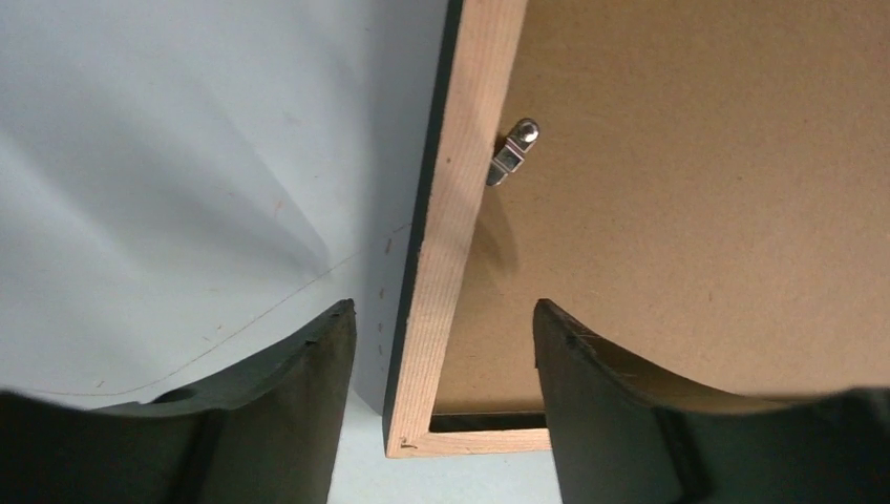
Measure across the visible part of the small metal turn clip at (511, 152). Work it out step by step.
Real size ≈ 2.4 cm
Edge pixels: (489, 185), (533, 121)
Apparent size = √((533 − 489)² + (185 − 121)²) = 78 px
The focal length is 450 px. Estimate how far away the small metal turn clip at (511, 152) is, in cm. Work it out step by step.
Distance = focal length × real size / apparent size = 450 × 2.4 / 78 = 13.8 cm
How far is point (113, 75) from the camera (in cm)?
11.6
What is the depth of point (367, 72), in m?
0.127
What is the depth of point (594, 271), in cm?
17.3
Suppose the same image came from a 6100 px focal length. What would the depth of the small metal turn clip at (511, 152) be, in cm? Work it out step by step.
Distance = focal length × real size / apparent size = 6100 × 2.4 / 78 = 187.7 cm
